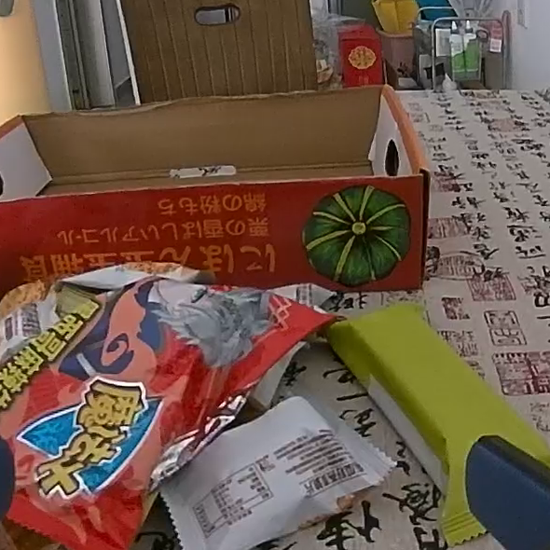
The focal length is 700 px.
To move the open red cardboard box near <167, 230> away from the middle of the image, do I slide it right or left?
left
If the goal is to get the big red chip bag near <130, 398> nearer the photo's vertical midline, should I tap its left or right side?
left
